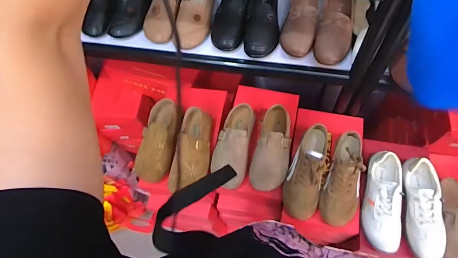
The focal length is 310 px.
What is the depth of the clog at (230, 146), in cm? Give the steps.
Opposite edges: (242, 103), (226, 189)
Actual size across the view ≈ 22.2 cm
Size in pixels = √((242 - 226)² + (189 - 103)²) = 87 px
Depth = focal length · actual size / size in pixels = 310 · 22.2 / 87 = 79.1 cm
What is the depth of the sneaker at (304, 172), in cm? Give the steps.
Opposite edges: (316, 124), (297, 219)
Actual size across the view ≈ 23.6 cm
Size in pixels = √((316 - 297)² + (219 - 124)²) = 97 px
Depth = focal length · actual size / size in pixels = 310 · 23.6 / 97 = 75.4 cm
